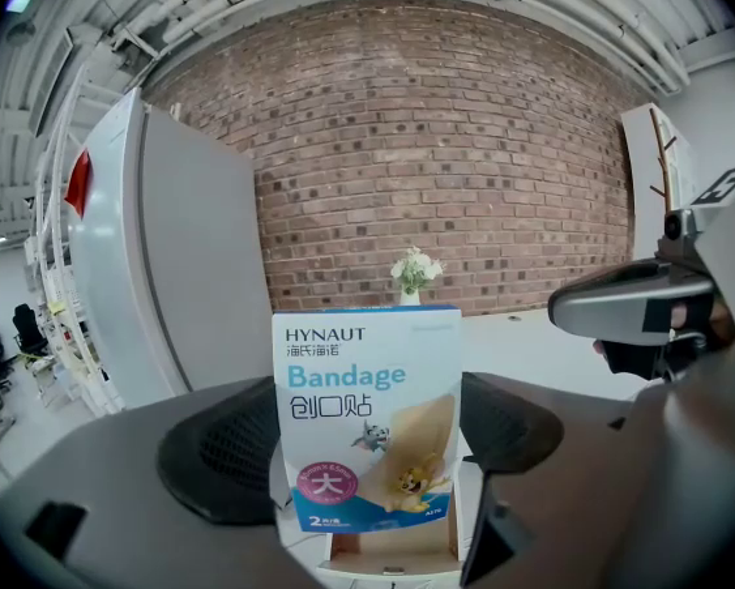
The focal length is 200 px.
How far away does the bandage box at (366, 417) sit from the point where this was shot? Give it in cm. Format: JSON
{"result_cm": 7}
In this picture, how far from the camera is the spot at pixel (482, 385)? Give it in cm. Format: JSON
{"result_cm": 7}
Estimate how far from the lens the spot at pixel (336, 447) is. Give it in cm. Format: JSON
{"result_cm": 7}
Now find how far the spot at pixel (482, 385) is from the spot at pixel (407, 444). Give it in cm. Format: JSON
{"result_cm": 4}
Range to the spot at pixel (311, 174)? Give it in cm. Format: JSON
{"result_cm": 72}
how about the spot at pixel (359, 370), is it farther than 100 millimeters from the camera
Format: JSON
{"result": false}
